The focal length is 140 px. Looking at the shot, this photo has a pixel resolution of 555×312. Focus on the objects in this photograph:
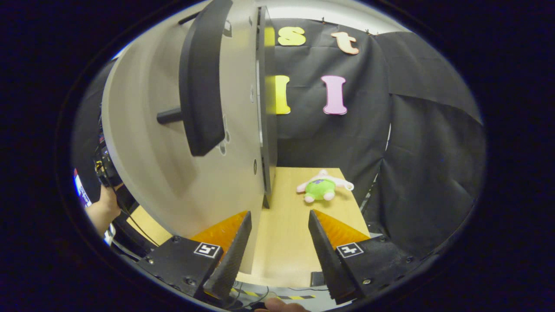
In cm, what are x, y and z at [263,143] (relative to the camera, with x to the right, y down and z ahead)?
(-3.5, -4.6, 34.2)

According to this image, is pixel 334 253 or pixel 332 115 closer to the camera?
pixel 334 253

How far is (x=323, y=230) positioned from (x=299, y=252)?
1.052ft

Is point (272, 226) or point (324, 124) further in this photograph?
point (324, 124)

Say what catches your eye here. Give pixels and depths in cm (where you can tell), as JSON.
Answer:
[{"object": "counter", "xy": [285, 225], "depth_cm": 41.0}, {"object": "small green plush toy", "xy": [323, 187], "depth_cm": 45.6}, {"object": "cabinet door", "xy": [181, 151]}]

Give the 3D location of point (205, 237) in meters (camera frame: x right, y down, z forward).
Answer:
(-0.056, 0.068, 0.081)

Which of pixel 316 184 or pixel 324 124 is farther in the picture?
pixel 324 124

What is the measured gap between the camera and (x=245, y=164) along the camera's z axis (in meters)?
0.228

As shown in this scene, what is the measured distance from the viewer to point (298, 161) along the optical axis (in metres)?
0.750

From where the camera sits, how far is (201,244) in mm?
64

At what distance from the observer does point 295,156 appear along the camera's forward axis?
2.432 feet

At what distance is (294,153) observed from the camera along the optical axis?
733mm

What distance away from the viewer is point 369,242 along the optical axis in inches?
2.47

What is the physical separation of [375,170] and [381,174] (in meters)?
0.053

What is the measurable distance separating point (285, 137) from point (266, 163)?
0.368m

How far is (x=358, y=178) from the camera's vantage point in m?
0.749

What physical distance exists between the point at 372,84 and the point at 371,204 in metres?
0.862

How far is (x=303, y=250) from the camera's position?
1.041ft
